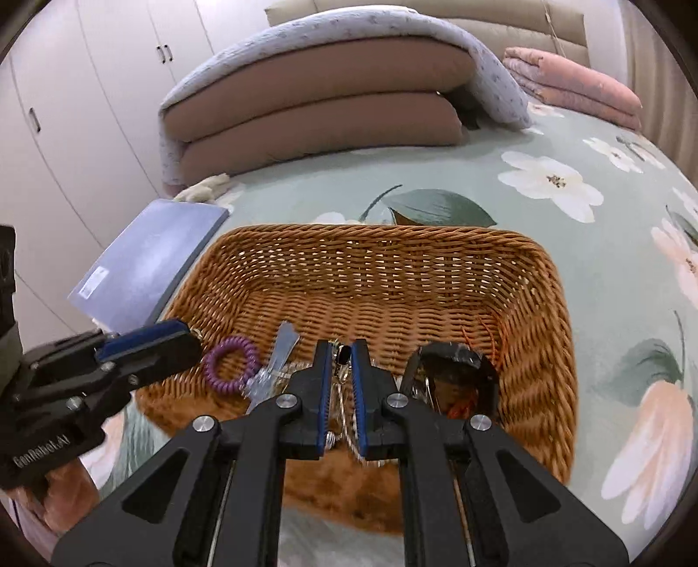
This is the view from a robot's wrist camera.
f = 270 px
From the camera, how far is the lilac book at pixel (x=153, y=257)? The z-distance from the camera to the lilac book at pixel (x=153, y=257) is 32.2 centimeters.
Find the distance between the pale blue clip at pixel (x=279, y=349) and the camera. The pale blue clip at pixel (x=279, y=349) has a depth from the camera of 18.8 centimeters.
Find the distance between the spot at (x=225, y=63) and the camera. Along the camera's viewing axis, the spot at (x=225, y=63) is 34.5 centimeters out.
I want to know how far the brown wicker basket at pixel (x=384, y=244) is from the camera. The distance from the camera to the brown wicker basket at pixel (x=384, y=244) is 20.0 centimeters.
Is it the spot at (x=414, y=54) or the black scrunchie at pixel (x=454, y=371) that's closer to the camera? Of the two, the spot at (x=414, y=54) and the black scrunchie at pixel (x=454, y=371), the one nearest the camera is the black scrunchie at pixel (x=454, y=371).
